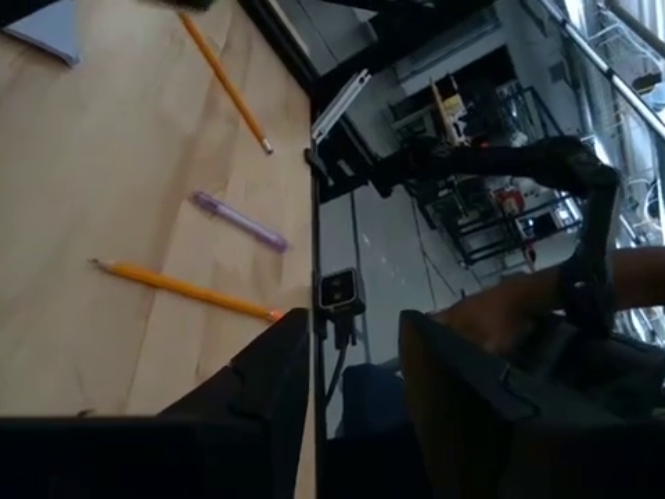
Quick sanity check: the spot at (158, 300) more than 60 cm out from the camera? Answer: Nope.
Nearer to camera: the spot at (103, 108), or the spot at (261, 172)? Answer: The spot at (103, 108).
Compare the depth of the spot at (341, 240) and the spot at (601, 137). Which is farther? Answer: The spot at (601, 137).
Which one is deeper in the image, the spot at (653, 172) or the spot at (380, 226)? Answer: The spot at (653, 172).
